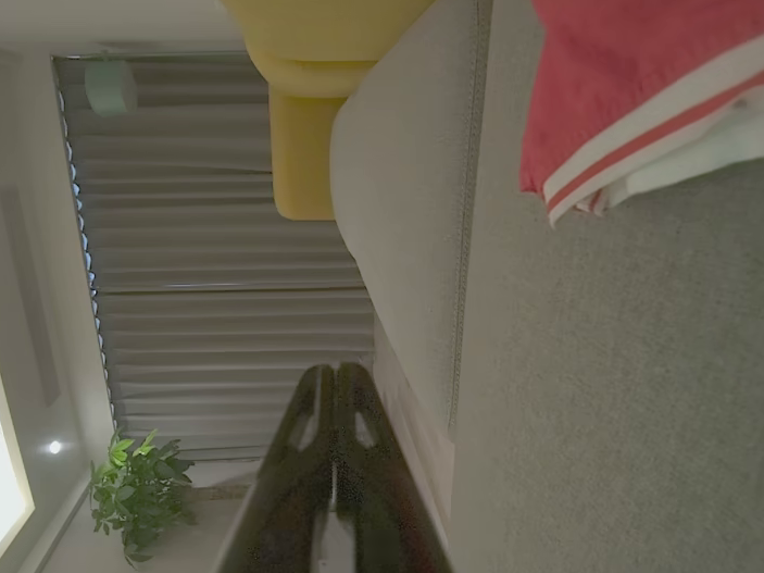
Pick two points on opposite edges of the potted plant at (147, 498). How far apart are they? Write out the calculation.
Actual span ≈ 61.4 cm
Opposite edges: (91, 501), (186, 497)
Span in pixels = √((186 − 91)² + (501 − 497)²) = 95 px
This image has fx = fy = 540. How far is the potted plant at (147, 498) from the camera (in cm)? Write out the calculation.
Depth = focal length × actual span ÷ span in pixels = 540 × 61.4 ÷ 95 = 349.0 cm
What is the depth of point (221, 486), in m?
3.83
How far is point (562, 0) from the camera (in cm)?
13.9
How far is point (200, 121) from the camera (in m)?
3.46
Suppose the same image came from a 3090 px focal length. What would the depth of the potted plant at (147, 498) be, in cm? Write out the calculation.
Depth = focal length × actual span ÷ span in pixels = 3090 × 61.4 ÷ 95 = 1997.1 cm
